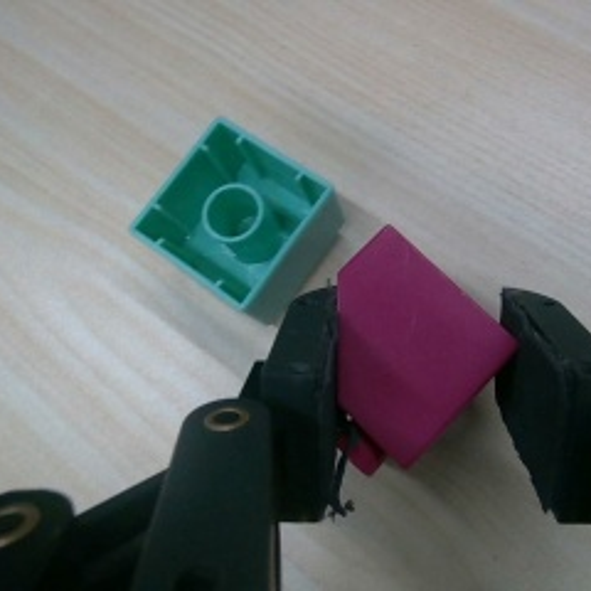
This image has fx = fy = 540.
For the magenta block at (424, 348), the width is 28 mm.
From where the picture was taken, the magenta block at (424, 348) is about 89 mm away.
